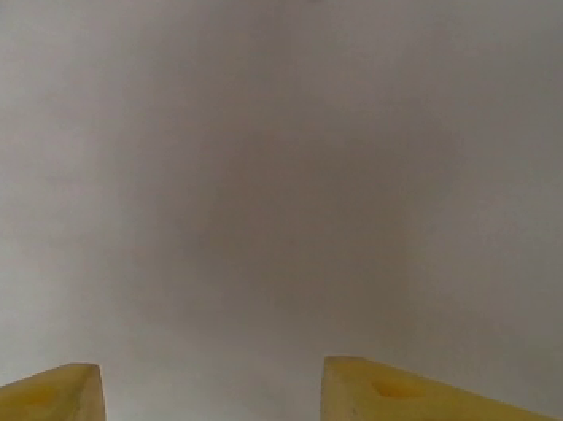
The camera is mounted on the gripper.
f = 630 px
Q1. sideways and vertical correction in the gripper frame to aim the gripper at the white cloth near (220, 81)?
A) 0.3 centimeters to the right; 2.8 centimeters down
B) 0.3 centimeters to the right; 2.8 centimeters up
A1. B

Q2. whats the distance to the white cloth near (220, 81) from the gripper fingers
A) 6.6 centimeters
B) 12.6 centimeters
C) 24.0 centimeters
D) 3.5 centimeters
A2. A

